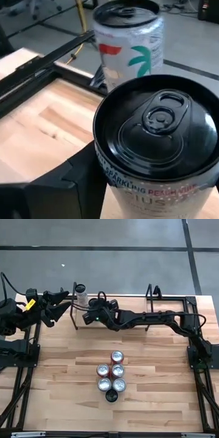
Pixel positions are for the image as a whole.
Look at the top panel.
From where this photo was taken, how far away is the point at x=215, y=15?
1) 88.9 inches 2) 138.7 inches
1)
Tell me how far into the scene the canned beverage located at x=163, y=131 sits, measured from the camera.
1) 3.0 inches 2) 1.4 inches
1)
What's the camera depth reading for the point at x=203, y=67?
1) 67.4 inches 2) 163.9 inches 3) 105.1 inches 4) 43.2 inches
1)
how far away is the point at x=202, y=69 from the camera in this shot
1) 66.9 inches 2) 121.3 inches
1)
